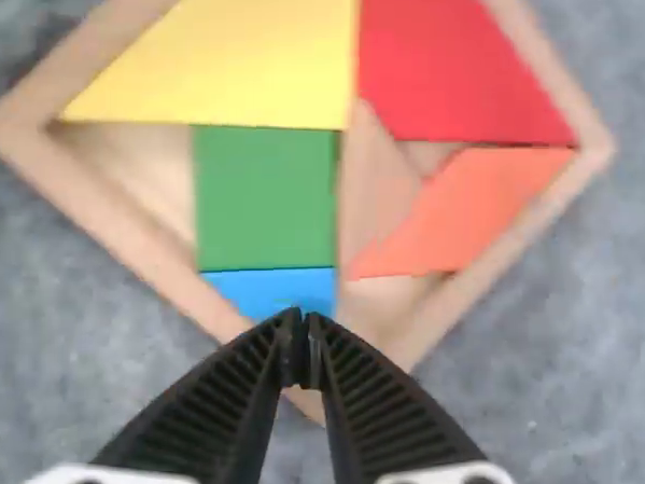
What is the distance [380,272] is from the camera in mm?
140

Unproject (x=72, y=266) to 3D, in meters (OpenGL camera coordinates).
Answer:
(-0.064, -0.006, -0.126)

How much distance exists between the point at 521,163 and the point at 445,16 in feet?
0.157

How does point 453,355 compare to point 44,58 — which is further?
point 453,355

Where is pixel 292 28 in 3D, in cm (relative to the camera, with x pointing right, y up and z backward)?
(-0.7, 5.3, -12.2)

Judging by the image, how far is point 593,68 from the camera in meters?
0.152

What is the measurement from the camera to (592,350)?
0.543 ft

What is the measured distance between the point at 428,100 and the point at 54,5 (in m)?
0.096

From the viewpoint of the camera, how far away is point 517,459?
0.539 feet

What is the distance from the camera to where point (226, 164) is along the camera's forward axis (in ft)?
0.402

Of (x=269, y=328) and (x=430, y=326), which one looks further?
(x=430, y=326)

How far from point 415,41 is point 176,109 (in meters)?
0.066

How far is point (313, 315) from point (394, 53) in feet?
0.239

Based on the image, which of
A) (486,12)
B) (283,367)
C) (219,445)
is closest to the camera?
(219,445)

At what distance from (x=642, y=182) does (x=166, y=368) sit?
16.3cm

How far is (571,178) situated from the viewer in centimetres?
15.0

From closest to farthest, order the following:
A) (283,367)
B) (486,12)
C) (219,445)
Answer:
(219,445), (283,367), (486,12)

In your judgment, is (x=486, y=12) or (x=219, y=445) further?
(x=486, y=12)

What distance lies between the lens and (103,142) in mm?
121

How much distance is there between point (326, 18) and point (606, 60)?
9.3cm

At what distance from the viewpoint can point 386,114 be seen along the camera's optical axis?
0.434 feet

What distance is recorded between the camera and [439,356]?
154mm

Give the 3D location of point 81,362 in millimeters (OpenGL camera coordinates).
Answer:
(-63, -32, -130)
